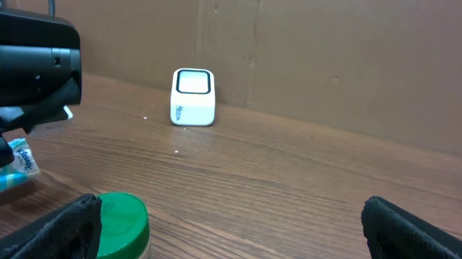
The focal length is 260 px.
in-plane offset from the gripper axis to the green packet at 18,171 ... 25.0 cm left / 11.0 cm down
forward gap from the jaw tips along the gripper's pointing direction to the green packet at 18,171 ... 16.5 cm
